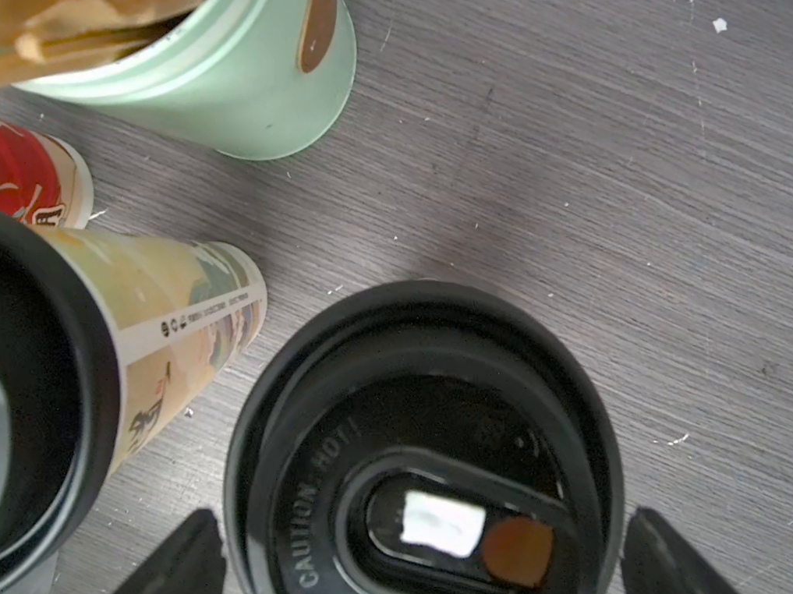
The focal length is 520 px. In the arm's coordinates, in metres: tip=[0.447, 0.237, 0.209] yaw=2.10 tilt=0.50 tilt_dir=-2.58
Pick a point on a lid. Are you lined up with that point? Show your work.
Lid: pixel (431, 505)
Where the gripper would land: (436, 508)
Error right in the image ≈ -0.001 m
Error up in the image ≈ 0.001 m
Image right, in the arm's axes = (cos(yaw), sin(yaw)) = (cos(2.10), sin(2.10)) = (-0.505, 0.863)
Image up, in the arm's axes = (-sin(yaw), cos(yaw)) = (-0.863, -0.505)
Move = error right × image right + error up × image up = -0.001 × (-0.505, 0.863) + 0.001 × (-0.863, -0.505) = (0.000, -0.001) m
Goal = tip + move = (0.447, 0.237) + (0.000, -0.001) = (0.447, 0.236) m
Distance to move = √(0.000² + (-0.001)²) = 0.001 m
Lined up (within 0.02 m)? 0.001 < 0.02, so yes
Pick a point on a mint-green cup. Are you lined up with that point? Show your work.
Mint-green cup: pixel (238, 83)
Where the gripper would land: (436, 508)
Error right in the image ≈ -0.064 m
Error up in the image ≈ 0.097 m
Image right, in the arm's axes = (cos(yaw), sin(yaw)) = (cos(2.10), sin(2.10)) = (-0.505, 0.863)
Image up, in the arm's axes = (-sin(yaw), cos(yaw)) = (-0.863, -0.505)
Move = error right × image right + error up × image up = -0.064 × (-0.505, 0.863) + 0.097 × (-0.863, -0.505) = (-0.051, -0.104) m
Goal = tip + move = (0.447, 0.237) + (-0.051, -0.104) = (0.396, 0.133) m
Distance to move = √((-0.051)² + (-0.104)²) = 0.116 m
Lined up (within 0.02 m)? 0.116 ≥ 0.02, so no
